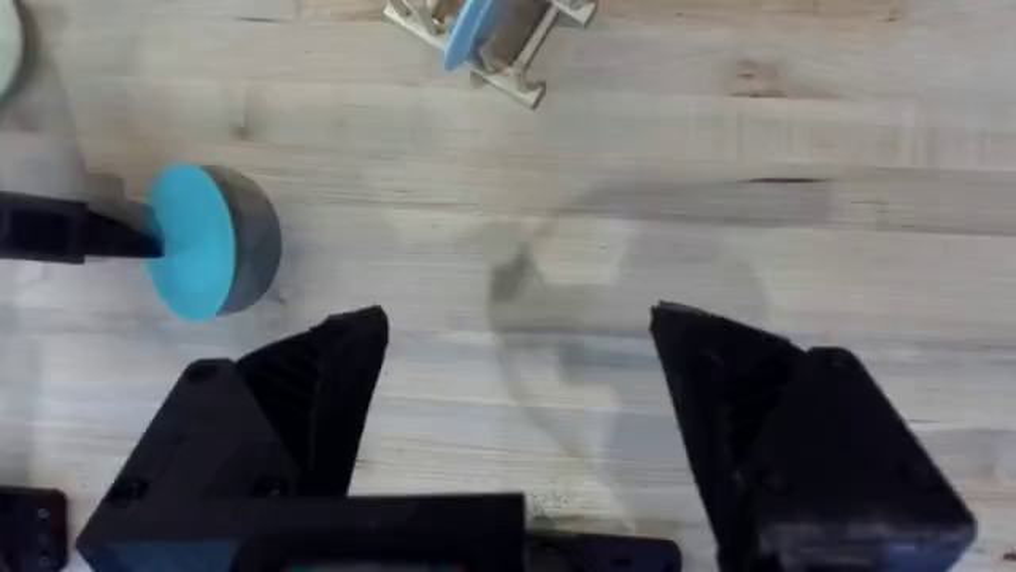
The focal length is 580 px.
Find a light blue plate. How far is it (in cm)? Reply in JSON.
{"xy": [192, 272], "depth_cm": 43.4}
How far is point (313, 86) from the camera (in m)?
0.436
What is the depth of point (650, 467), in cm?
44.2
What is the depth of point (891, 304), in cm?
42.1
